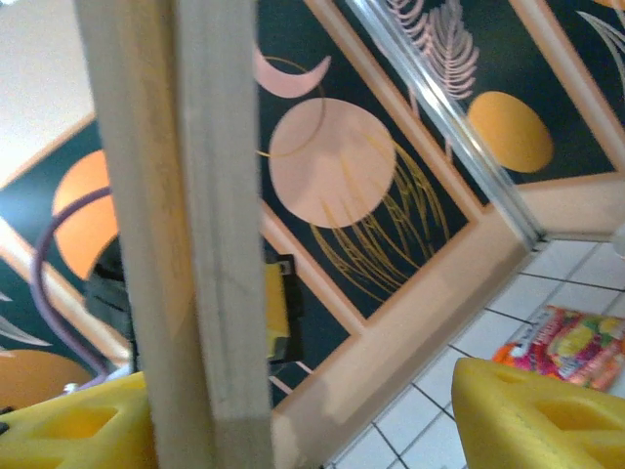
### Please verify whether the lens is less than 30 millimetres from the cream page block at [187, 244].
no

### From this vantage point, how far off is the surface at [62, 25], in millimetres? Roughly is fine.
652 millimetres

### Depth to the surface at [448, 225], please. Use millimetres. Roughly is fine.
815 millimetres

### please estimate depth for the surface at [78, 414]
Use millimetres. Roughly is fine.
72 millimetres

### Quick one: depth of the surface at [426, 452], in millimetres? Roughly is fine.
563 millimetres

